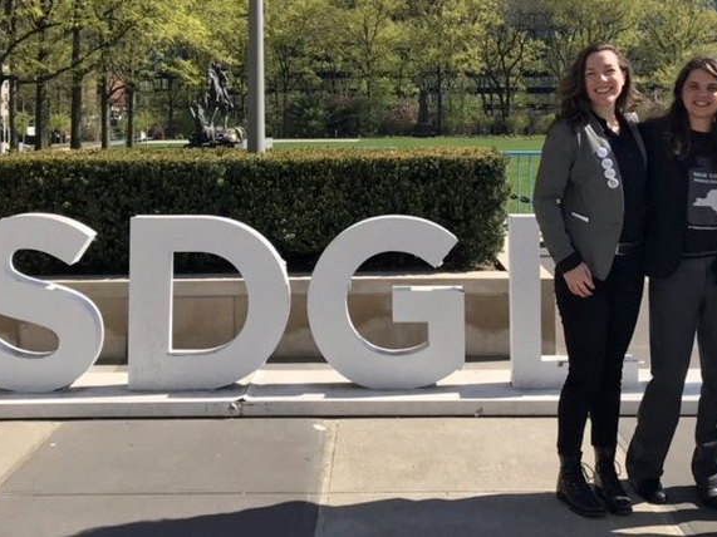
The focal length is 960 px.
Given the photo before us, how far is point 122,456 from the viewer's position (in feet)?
15.4

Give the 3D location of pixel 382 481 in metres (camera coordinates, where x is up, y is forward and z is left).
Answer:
(-0.95, 4.30, -0.11)

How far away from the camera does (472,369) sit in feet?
21.2

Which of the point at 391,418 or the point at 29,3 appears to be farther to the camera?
the point at 29,3

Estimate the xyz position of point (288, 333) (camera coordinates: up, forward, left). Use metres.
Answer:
(-0.46, 6.89, 0.50)

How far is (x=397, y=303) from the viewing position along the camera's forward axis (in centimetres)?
534

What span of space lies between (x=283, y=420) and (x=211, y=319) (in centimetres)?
173

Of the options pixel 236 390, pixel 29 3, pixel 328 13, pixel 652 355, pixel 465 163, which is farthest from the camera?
pixel 328 13

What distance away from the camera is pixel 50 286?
5404 mm

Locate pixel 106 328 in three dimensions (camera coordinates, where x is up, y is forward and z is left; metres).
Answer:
(-0.42, 6.80, 1.78)

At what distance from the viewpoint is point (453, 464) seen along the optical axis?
4524 mm

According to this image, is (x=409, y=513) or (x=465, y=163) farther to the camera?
(x=465, y=163)

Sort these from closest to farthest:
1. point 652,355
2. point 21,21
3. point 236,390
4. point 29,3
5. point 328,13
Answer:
point 652,355 < point 236,390 < point 29,3 < point 21,21 < point 328,13

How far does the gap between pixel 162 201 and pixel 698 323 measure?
4.46 m

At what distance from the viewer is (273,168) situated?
716cm

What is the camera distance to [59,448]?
4.80 meters

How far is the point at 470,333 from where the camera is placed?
6832mm

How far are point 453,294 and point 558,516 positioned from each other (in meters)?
1.76

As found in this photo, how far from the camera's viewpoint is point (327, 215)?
7216 millimetres

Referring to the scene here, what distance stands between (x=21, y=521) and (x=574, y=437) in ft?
7.32

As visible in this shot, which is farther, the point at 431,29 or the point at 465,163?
the point at 431,29

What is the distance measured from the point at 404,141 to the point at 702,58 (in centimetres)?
5475

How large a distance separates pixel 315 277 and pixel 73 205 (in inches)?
104
